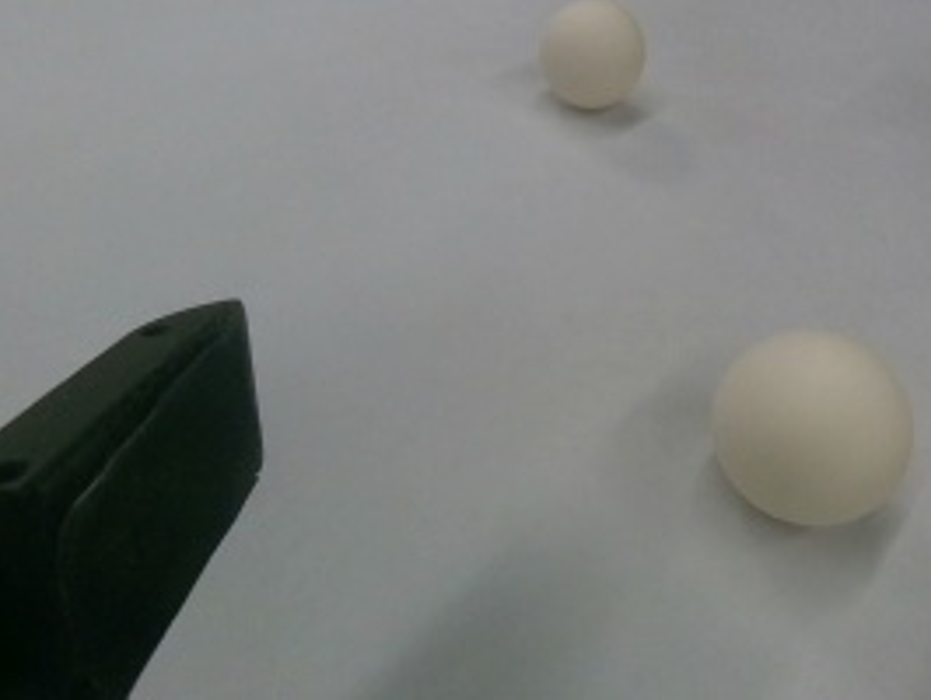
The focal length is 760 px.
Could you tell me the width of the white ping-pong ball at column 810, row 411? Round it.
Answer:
Somewhere near 4cm.
